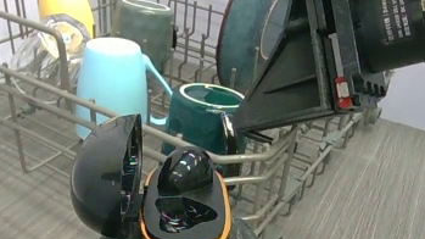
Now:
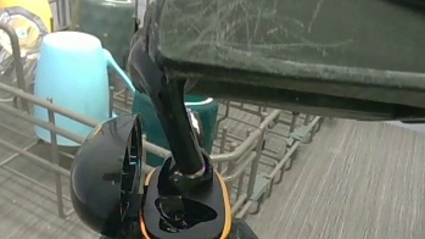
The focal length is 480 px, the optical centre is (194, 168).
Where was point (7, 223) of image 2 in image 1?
[49, 218]
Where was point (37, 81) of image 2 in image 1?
[79, 84]
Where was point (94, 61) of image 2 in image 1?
[133, 66]
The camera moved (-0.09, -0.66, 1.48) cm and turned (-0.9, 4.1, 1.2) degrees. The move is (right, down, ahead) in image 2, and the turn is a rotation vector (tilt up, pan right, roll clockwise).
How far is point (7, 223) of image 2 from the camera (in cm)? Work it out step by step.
Match in image 1: (49, 218)
Lens distortion: small
Without the rotation = (49, 218) rotated by (0.9, -4.1, -1.2) degrees = (12, 215)
Parallax in y = 215 − 223 = -8 px, too small to triangulate
Depth by eye ≈ 47.0 cm
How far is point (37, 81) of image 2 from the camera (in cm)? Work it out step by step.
Match in image 1: (79, 84)
Lens distortion: small
Without the rotation = (79, 84) rotated by (0.9, -4.1, -1.2) degrees = (40, 77)
Parallax in y = 77 − 81 = -4 px, too small to triangulate
Depth by eye ≈ 49.8 cm
